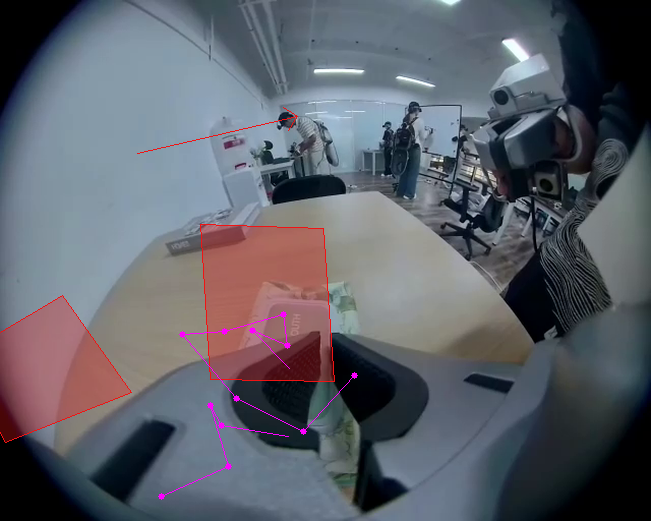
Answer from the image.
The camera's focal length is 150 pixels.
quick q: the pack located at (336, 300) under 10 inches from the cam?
yes

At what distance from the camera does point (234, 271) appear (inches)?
approx. 10.8 inches

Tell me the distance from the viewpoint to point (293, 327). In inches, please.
approx. 4.9 inches

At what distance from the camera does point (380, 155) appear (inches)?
approx. 160.4 inches

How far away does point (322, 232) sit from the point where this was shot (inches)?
approx. 14.1 inches

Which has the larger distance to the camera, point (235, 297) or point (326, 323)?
point (235, 297)

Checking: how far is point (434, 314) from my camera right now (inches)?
approx. 6.8 inches

